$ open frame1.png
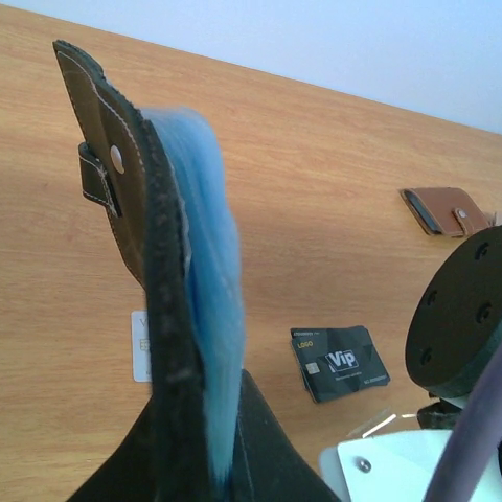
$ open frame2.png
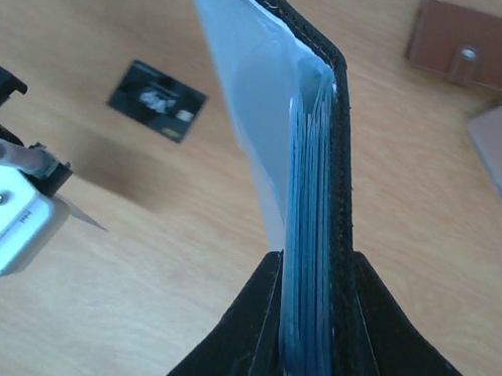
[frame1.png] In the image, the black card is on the right.
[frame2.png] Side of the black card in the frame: left.
